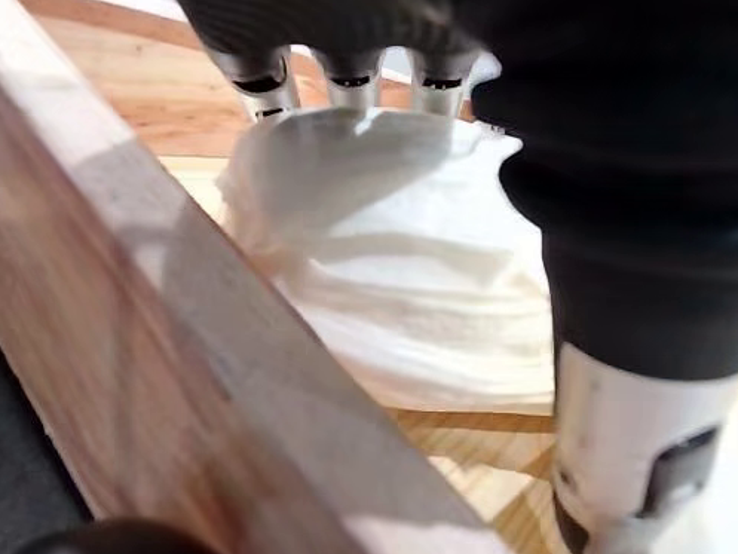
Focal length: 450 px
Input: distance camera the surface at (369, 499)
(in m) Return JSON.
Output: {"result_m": 0.074}
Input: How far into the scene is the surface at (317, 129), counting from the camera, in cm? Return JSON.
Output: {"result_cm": 14.8}
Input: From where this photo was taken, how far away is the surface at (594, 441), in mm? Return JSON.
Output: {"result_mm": 74}
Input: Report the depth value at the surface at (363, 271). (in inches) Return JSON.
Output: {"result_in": 5.3}
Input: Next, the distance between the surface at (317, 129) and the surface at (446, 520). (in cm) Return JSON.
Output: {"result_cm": 11.9}
